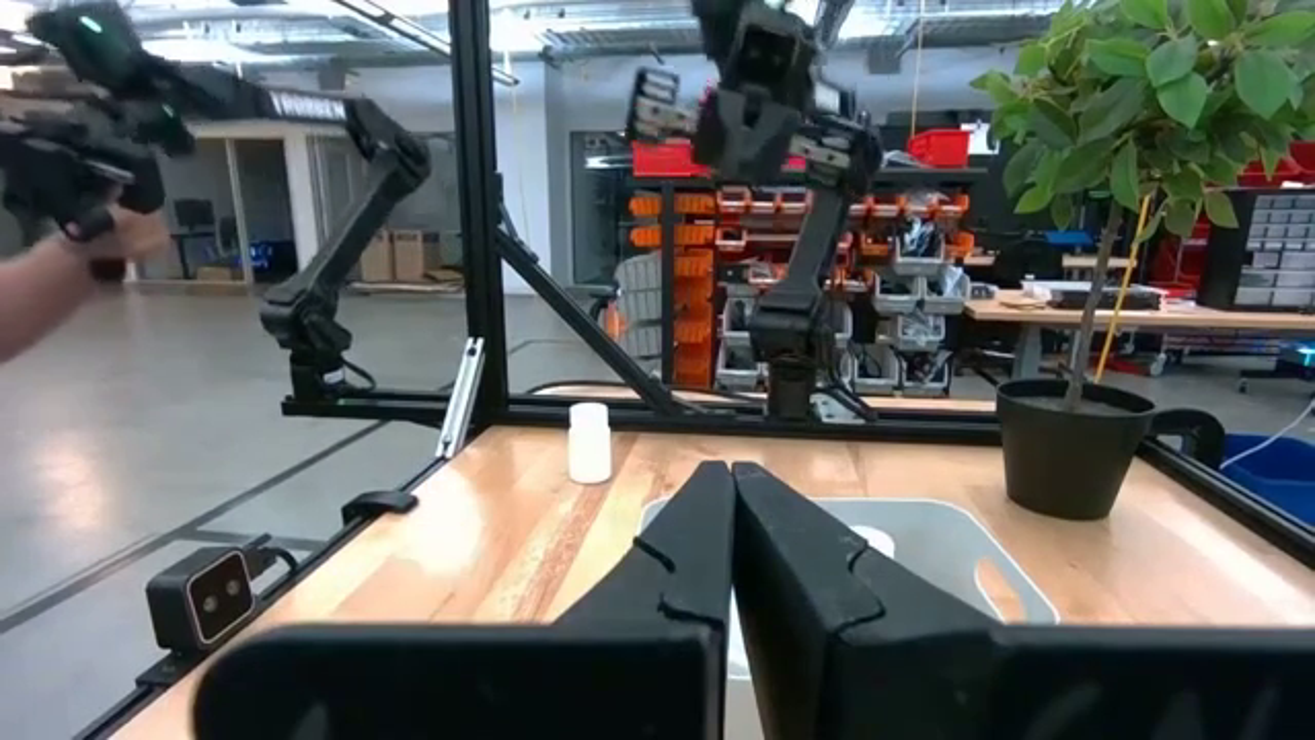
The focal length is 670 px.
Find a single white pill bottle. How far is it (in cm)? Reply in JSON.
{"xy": [590, 445], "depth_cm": 63.7}
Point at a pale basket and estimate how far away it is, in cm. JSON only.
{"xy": [966, 553], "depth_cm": 38.5}
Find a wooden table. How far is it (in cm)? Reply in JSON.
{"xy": [514, 545], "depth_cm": 52.8}
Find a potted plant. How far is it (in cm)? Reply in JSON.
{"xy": [1071, 449], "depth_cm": 54.2}
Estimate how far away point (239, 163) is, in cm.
503.4
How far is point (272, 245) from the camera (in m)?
5.13
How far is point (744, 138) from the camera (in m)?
0.50
